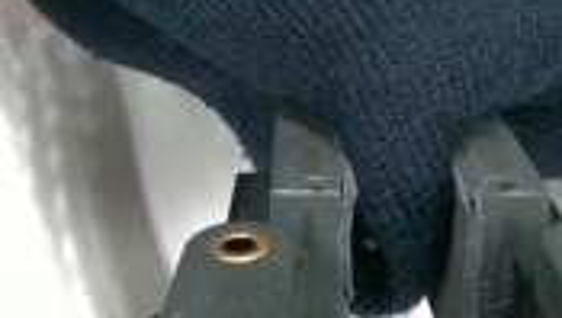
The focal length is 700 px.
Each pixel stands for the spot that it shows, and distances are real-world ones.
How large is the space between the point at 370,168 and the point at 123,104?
17.4cm

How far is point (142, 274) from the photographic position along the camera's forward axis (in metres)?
0.21

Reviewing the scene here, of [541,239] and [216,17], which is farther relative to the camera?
[216,17]

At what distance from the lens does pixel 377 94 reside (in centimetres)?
8.4

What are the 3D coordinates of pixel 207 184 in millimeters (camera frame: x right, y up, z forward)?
(-23, -8, 229)

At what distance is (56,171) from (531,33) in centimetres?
17.6

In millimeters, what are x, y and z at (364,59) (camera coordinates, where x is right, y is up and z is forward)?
(10, 12, 84)

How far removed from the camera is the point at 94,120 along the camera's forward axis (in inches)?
9.44

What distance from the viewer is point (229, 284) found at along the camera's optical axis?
0.07 m

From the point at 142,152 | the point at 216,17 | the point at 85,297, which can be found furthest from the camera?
the point at 142,152

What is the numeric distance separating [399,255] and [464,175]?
0.01 meters

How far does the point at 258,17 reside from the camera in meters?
0.09

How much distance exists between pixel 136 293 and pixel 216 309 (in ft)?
0.50

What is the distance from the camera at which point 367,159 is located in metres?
0.08

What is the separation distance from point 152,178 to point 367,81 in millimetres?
155

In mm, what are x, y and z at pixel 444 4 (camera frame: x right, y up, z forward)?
(21, 19, 86)

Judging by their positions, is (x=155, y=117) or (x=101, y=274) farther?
(x=155, y=117)

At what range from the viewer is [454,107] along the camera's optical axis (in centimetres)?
8.4

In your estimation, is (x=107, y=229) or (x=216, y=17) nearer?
(x=216, y=17)

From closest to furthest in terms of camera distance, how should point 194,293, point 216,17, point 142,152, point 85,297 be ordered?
point 194,293 < point 216,17 < point 85,297 < point 142,152

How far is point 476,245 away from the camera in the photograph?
76 millimetres

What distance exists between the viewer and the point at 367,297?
9.1cm
